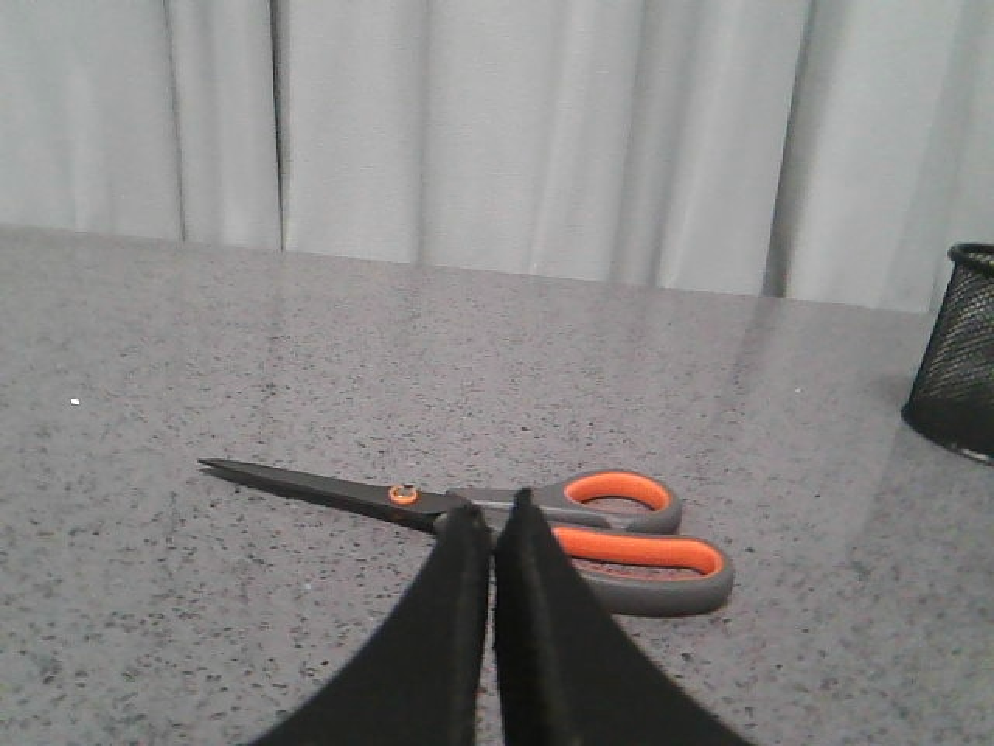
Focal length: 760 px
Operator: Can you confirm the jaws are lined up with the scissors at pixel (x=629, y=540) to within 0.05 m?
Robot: No.
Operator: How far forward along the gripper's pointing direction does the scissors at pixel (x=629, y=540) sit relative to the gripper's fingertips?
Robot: 13.7 cm forward.
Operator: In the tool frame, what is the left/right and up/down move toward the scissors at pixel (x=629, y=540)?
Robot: 5.0 cm right and 9.2 cm down.
